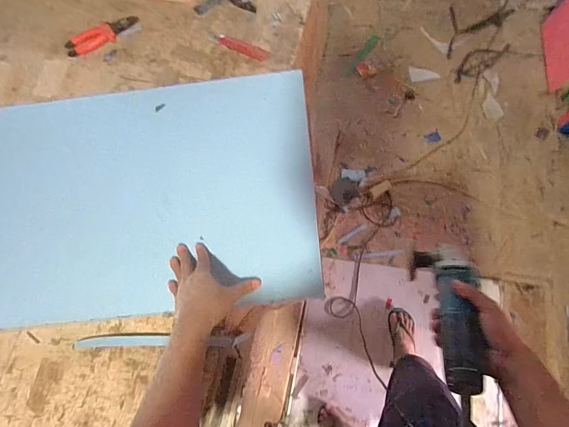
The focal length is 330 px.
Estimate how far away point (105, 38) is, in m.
0.85
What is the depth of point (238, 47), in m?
0.81
